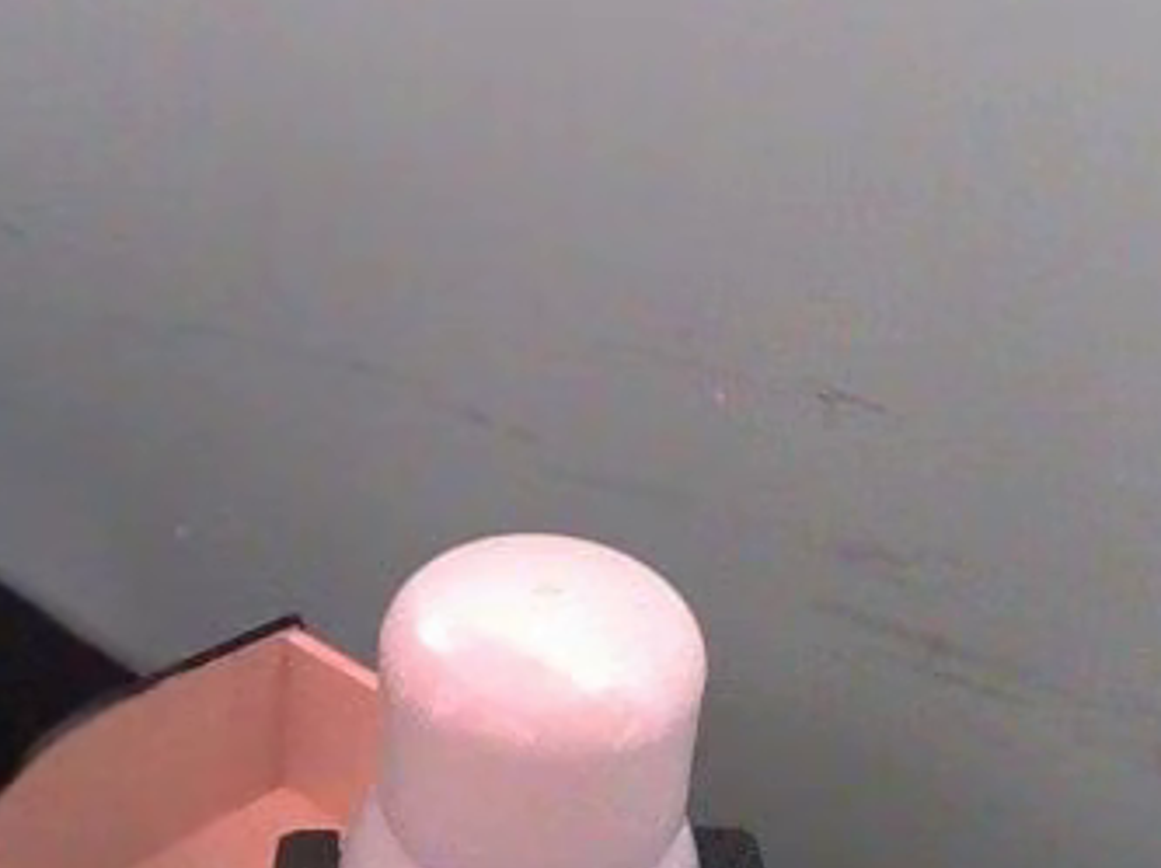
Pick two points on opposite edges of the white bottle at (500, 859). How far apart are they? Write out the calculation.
Physical size ≈ 3.8 cm
Edges: (343, 857), (695, 863)
Size in the image = √((695 - 343)² + (863 - 857)²) = 352 px
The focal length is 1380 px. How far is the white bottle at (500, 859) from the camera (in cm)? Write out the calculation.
Distance = focal length · physical size / size in the image = 1380 · 3.8 / 352 = 14.9 cm
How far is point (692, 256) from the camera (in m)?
0.382
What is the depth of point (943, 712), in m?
0.368
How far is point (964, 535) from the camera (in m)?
0.351
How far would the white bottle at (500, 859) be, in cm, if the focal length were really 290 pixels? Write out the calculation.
Distance = focal length · physical size / size in the image = 290 · 3.8 / 352 = 3.1 cm
